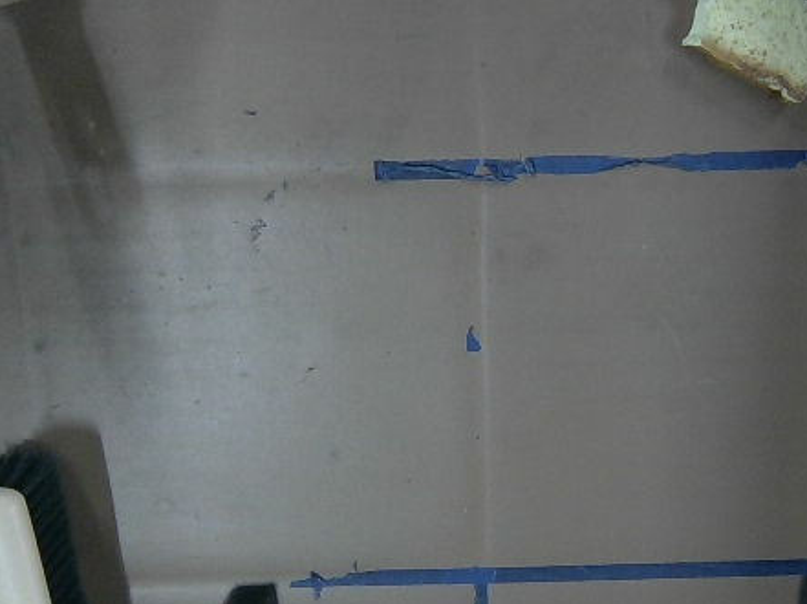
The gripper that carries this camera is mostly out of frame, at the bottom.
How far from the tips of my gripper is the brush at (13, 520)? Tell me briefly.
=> Estimated at 0.375 metres.
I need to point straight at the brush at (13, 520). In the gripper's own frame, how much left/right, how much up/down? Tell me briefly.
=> Shift 0.247 metres to the left and 0.089 metres down.
